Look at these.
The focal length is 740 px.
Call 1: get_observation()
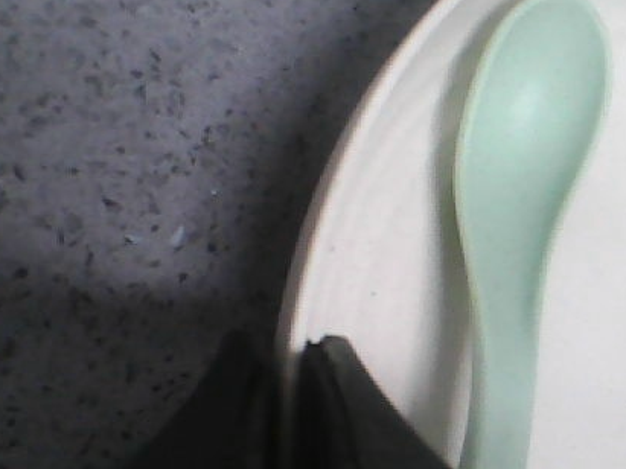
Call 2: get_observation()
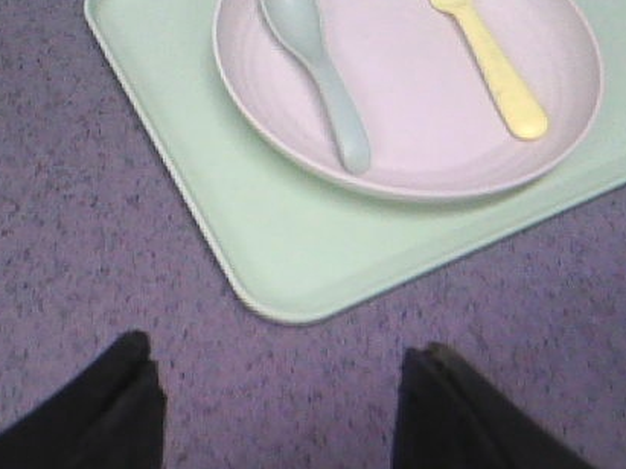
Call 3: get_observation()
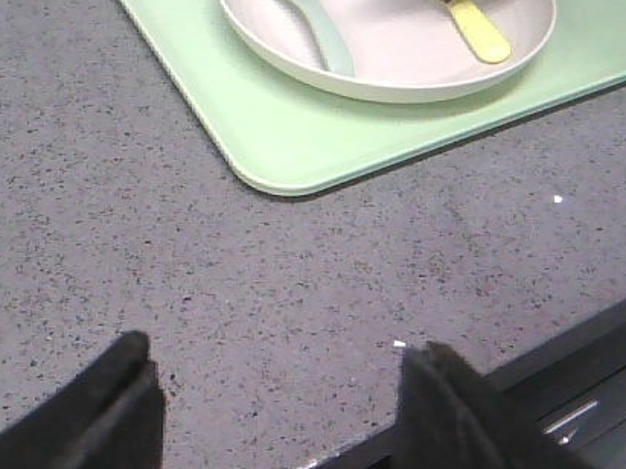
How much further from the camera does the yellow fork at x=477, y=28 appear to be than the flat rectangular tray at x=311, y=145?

7.6 cm

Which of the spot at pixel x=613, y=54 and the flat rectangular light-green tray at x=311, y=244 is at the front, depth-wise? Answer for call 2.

The flat rectangular light-green tray at x=311, y=244

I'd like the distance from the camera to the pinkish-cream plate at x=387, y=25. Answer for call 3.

49.9 cm

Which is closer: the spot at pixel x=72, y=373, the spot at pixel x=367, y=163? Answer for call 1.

The spot at pixel x=72, y=373

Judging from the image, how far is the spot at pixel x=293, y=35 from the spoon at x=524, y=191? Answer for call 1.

6.5 cm

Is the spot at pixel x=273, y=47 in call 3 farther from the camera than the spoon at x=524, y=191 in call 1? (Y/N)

Y

